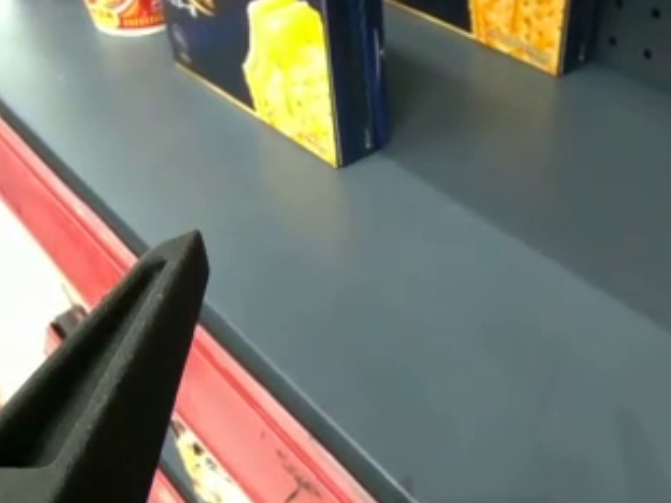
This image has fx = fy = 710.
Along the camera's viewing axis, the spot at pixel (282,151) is 38.8 cm out.
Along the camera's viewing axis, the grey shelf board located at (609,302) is 28.4 cm out.
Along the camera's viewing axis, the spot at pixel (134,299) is 10.8 cm out.
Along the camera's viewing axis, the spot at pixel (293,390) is 27.3 cm out.
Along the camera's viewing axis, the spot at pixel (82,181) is 38.2 cm out.
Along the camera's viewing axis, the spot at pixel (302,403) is 26.9 cm out.
